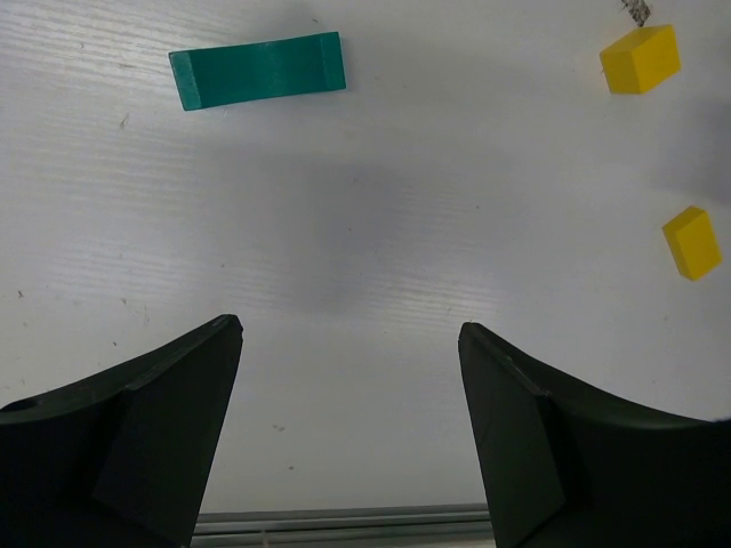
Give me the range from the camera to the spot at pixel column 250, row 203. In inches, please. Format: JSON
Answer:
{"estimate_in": 9.7}
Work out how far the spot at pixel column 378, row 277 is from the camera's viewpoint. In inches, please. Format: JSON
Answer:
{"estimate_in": 11.1}
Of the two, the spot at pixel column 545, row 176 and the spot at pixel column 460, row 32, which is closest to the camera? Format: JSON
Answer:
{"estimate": "spot at pixel column 460, row 32"}
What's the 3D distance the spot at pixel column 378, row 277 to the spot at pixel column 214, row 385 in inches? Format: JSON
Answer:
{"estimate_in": 6.5}
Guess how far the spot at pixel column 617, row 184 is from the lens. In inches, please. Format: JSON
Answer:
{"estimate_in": 11.4}
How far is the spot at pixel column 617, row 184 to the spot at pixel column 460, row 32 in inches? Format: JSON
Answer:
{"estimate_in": 5.7}
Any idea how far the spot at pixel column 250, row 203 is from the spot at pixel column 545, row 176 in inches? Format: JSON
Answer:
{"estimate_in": 7.0}
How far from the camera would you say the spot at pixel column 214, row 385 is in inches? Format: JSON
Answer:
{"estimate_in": 5.0}
